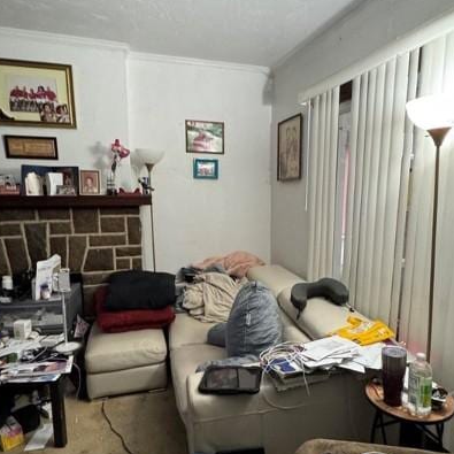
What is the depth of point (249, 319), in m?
1.826
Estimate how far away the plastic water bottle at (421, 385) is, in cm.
133.5
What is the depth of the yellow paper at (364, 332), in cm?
183.7
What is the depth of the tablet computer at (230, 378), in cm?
157.1
